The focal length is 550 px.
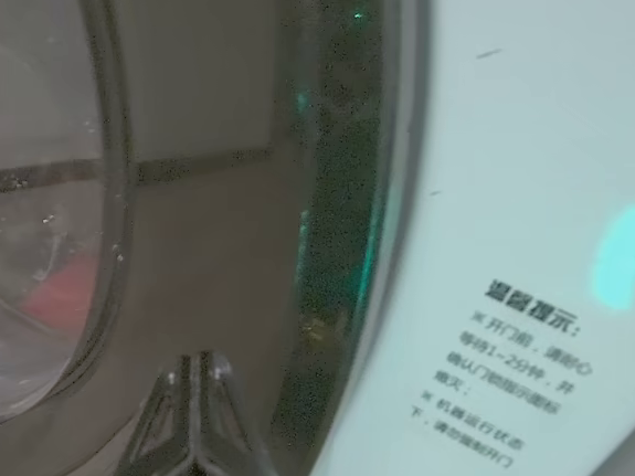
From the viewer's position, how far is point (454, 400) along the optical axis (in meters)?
0.16

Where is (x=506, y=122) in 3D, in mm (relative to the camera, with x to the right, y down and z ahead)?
(40, -25, 134)

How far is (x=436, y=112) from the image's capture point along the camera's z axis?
13.5 centimetres

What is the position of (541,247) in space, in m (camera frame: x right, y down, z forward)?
(0.050, 0.003, 0.139)

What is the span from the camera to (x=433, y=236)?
145mm

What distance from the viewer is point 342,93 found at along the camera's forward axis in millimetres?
129

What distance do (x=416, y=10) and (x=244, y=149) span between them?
0.158ft

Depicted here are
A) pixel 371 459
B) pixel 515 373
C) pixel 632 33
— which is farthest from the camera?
pixel 371 459

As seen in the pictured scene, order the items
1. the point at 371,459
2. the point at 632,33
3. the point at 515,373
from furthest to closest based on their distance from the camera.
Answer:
the point at 371,459 → the point at 515,373 → the point at 632,33

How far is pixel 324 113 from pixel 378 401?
8.6 centimetres

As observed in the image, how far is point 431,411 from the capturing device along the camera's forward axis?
15.9cm

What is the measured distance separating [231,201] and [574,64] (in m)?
0.08

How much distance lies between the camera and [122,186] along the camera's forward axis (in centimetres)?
15.1

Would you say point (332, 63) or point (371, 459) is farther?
point (371, 459)

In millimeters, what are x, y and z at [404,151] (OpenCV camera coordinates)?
(19, -20, 136)

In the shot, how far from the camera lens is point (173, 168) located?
14.4 cm

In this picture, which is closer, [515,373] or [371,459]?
[515,373]

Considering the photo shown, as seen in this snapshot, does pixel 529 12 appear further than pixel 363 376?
No

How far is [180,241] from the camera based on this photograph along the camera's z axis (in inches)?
5.88

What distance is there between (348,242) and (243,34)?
2.18 inches

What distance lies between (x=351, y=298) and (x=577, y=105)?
2.47 inches

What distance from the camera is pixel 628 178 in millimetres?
130

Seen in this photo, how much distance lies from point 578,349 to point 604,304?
0.01 meters
